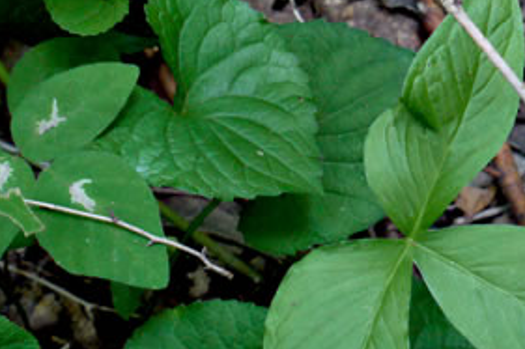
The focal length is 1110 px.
**So which is further, the plant stem at (x=210, y=243) or the green foliage at (x=447, y=111)?**
plant stem

**in the picture how much farther away the reddish brown stem at (x=514, y=187) is than the dried stick at (x=133, y=230)
In mm, please. Digits only.**
115

**what depth is pixel (x=522, y=195) at
In mm, please. Digits only.**
514

**What's the distance to pixel (x=99, y=245) from the camera position, in mm? Digits only.**
400

**pixel (x=38, y=30) or pixel (x=142, y=107) nearer to camera**
pixel (x=142, y=107)

